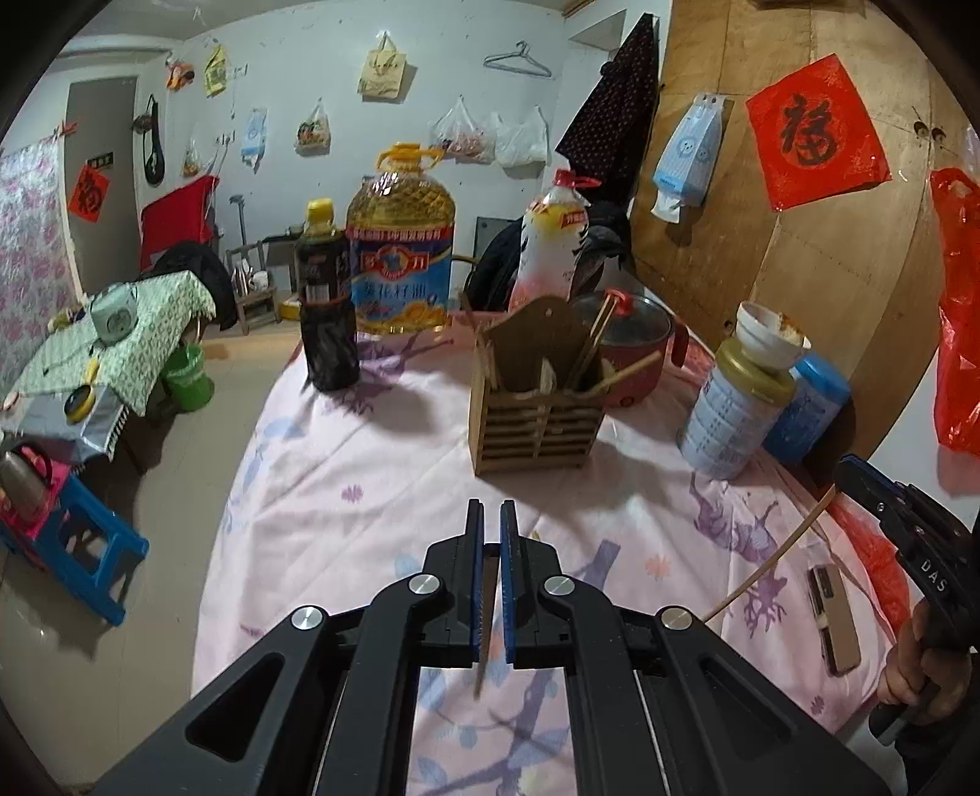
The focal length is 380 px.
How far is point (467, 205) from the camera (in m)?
2.242
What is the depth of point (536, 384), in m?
0.422
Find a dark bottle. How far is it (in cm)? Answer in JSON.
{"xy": [328, 324], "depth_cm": 45.5}
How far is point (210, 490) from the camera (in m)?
1.128
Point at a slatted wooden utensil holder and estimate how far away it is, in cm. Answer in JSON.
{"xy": [528, 424], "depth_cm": 40.4}
